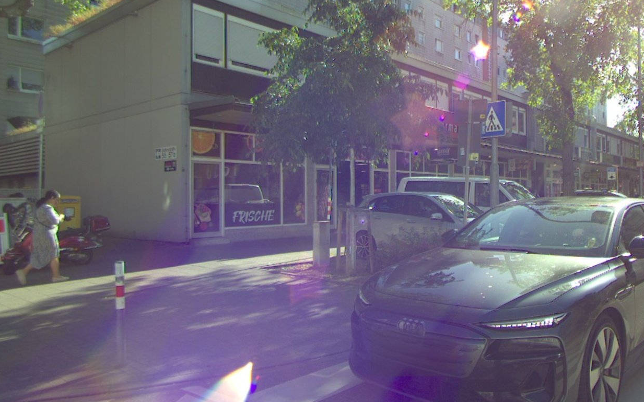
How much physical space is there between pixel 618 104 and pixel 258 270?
1075 inches

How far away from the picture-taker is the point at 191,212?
14793mm

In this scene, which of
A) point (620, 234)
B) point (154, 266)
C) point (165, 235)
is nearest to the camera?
point (620, 234)

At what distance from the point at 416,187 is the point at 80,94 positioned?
1298 cm

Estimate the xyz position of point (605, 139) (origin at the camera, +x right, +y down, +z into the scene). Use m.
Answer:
(27.24, -5.67, 46.47)

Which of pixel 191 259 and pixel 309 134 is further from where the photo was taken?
pixel 191 259

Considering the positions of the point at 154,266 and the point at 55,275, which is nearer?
the point at 55,275

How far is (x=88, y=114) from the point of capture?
18.5 m

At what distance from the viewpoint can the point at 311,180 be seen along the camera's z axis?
17.9 metres

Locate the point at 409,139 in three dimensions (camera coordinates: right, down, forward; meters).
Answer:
(1.62, -1.09, 9.34)

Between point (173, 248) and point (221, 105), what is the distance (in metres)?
3.61

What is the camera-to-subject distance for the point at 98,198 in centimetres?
1789

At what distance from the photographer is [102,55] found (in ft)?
57.7

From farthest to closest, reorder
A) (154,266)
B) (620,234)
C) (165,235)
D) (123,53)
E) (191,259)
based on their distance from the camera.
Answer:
(123,53) > (165,235) > (191,259) > (154,266) > (620,234)

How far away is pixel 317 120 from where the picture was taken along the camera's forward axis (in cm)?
935

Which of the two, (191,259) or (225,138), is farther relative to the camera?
(225,138)

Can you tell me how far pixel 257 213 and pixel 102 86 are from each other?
664 cm

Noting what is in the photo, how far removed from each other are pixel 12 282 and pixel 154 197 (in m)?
6.20

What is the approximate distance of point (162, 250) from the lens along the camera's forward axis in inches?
515

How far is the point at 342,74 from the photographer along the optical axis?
8.53 metres

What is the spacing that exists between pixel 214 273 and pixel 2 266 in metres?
4.32

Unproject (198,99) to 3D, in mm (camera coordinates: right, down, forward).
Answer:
(-3214, -2604, 14091)

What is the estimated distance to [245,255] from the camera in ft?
38.2
